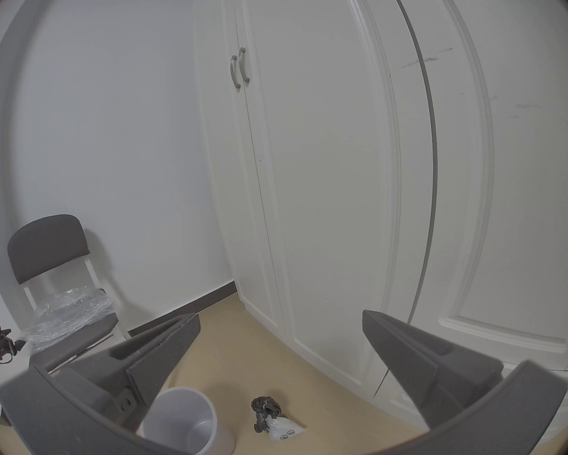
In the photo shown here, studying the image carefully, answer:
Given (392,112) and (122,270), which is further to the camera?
(122,270)

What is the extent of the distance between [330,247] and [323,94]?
288mm

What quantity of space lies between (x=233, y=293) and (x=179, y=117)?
1142 mm

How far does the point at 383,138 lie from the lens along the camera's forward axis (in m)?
0.22

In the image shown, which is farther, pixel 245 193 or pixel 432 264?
pixel 245 193

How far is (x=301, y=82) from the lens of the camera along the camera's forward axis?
276 millimetres

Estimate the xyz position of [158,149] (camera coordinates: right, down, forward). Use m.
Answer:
(-0.631, -0.392, 0.727)

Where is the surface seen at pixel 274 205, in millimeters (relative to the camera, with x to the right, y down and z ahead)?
(-24, -57, 456)

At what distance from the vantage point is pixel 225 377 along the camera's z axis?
59.3 centimetres

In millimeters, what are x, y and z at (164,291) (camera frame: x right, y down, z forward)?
(-673, 366, 852)

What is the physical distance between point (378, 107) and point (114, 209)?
1034mm

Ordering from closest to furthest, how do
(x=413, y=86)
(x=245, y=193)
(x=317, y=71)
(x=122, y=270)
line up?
1. (x=413, y=86)
2. (x=317, y=71)
3. (x=245, y=193)
4. (x=122, y=270)

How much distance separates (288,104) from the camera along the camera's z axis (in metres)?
0.32

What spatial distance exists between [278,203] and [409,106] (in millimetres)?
336

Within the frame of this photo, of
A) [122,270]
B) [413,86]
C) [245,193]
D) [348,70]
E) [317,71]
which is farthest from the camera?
[122,270]

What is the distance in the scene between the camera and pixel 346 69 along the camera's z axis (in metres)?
0.21

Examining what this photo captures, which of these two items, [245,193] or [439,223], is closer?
[439,223]

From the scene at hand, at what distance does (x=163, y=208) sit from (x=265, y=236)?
2.086 feet

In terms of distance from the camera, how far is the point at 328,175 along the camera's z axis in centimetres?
31.1

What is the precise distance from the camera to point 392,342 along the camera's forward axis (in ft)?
0.21

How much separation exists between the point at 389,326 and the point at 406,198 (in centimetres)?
21.9

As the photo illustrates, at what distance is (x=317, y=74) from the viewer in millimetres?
248

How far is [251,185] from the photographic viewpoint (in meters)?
0.51
